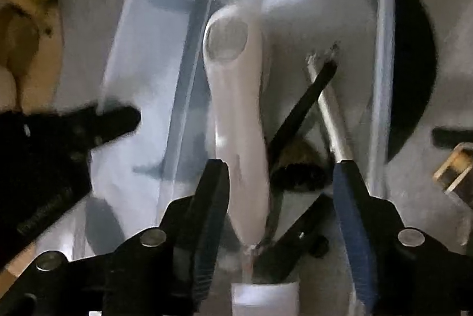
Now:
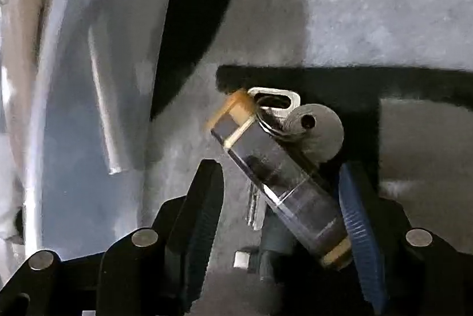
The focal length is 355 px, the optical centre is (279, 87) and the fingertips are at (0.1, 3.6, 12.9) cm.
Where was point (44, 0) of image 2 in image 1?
[262, 62]
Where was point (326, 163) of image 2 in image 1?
out of view
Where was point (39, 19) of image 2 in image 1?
[261, 78]
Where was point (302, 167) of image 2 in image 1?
out of view
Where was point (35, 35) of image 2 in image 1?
[258, 93]
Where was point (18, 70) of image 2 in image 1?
[238, 124]
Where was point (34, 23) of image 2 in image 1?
[258, 82]
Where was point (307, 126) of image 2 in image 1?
out of view
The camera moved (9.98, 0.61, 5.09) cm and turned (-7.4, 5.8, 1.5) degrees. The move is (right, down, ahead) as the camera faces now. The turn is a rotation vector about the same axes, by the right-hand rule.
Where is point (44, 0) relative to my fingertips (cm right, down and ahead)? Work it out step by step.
Same point in image 1: (262, 62)
Lens distortion: too large to triangulate
Depth by eye ≈ 16.3 cm
Right of the camera ≈ -13.3 cm
Down from the camera ≈ -4.9 cm
Offset = (right, down, depth) - fingertips = (-13.3, -4.9, 16.3) - (0.1, 3.6, 12.9) = (-13.4, -8.5, 3.4) cm
Is that point where the fingertips would close? no
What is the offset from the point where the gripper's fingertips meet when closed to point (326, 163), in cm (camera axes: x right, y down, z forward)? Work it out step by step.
Same point in image 1: out of view, so can't triangulate
Depth by eye ≈ 14.1 cm
Right of the camera = (x - centre x) * depth / focal length = (326 - 279) * 14.1 / 355 = 1.9 cm
Down from the camera = (y - centre y) * depth / focal length = (163 - 87) * 14.1 / 355 = 3.0 cm
Offset = (right, down, depth) - fingertips = (1.9, 3.0, 14.1) - (0.1, 3.6, 12.9) = (1.8, -0.6, 1.2) cm
Is that point where the fingertips would close? maybe
